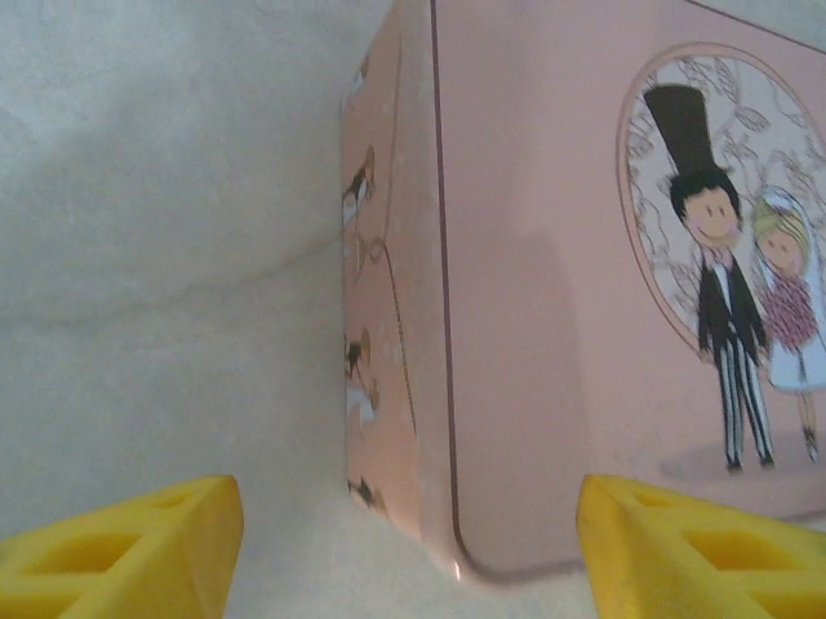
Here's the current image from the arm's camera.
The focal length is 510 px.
### How far must the fingertips go to be at the pink rectangular cartoon tin at (542, 297)?
A. 65 mm
B. 38 mm
C. 22 mm
A

